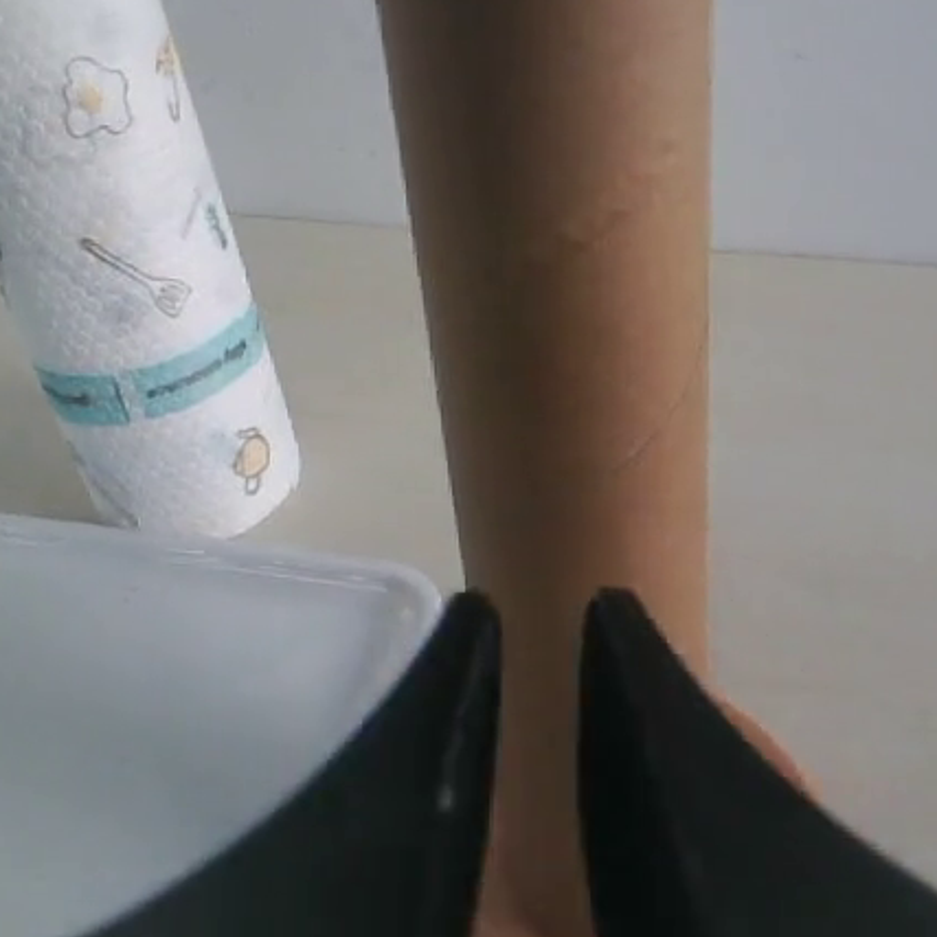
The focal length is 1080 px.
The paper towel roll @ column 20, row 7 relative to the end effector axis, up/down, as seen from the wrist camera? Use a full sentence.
Looking through the wrist camera, the vertical separation between the gripper's forward line and the paper towel roll @ column 20, row 7 is 6.3 cm up.
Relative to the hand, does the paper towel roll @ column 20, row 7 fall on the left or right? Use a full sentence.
With the gripper as reference, the paper towel roll @ column 20, row 7 sits to the left.
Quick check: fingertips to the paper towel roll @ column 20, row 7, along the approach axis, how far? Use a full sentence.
To be level with the paper towel roll @ column 20, row 7, the gripper must still advance 23.2 cm.
